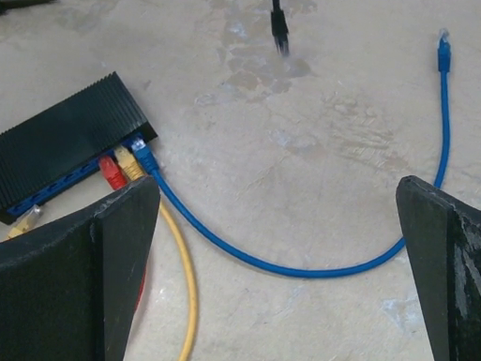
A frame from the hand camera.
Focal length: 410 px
For the fingers to line up with the yellow plug near [127, 161], the hand should shift 12.7 centimetres left.
Measured at the fingertips, my distance to the ribbed black box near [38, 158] is 26.8 centimetres.
The yellow plug near [127, 161] lies ahead of the gripper tips, along the gripper axis, by 13.7 centimetres.
